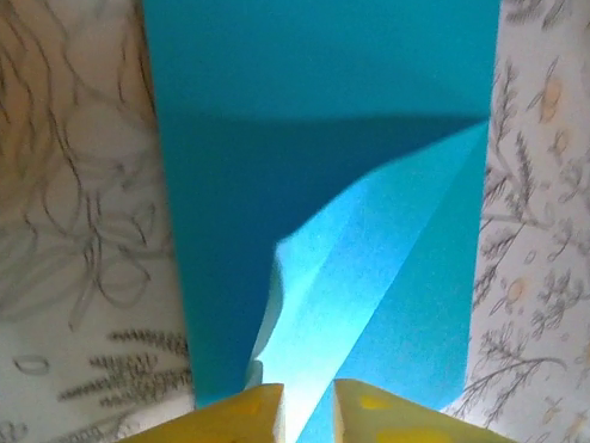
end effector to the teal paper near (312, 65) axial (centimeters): 3
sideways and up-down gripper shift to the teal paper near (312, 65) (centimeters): right: 0, then up: 6
